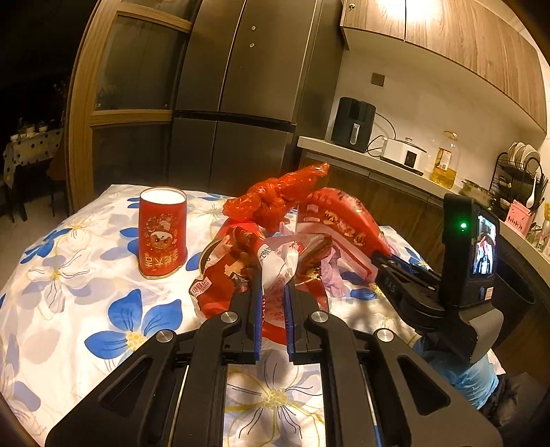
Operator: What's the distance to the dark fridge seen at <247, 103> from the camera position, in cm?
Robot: approx. 79.2 cm
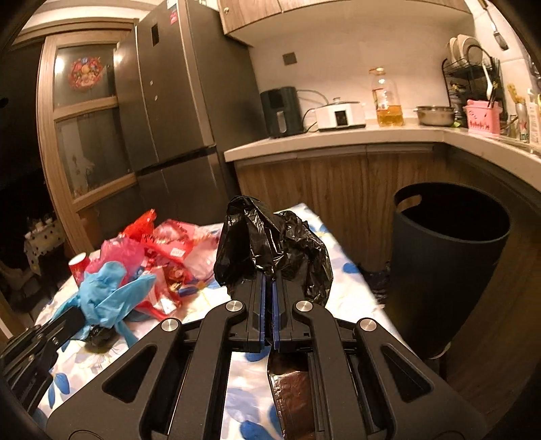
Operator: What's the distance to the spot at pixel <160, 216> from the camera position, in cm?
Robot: approx. 120.0 cm
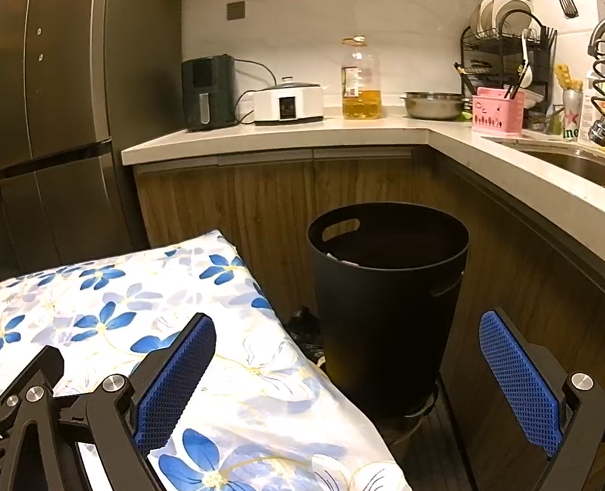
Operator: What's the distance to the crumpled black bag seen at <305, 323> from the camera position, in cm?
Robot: approx. 99.1 cm
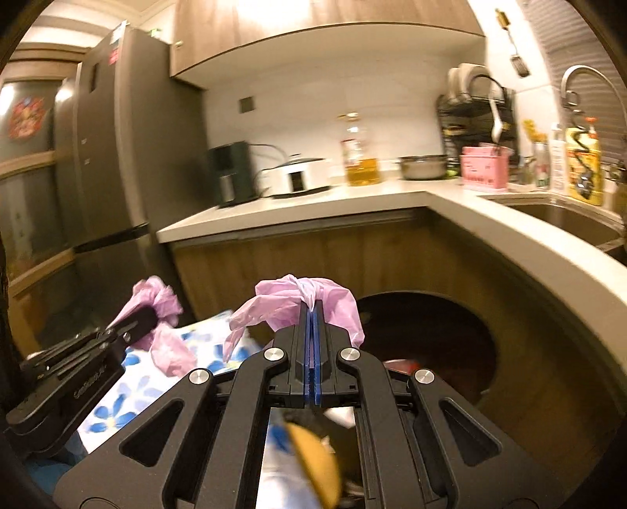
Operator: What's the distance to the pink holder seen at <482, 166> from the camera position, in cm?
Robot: approx. 53.3 cm
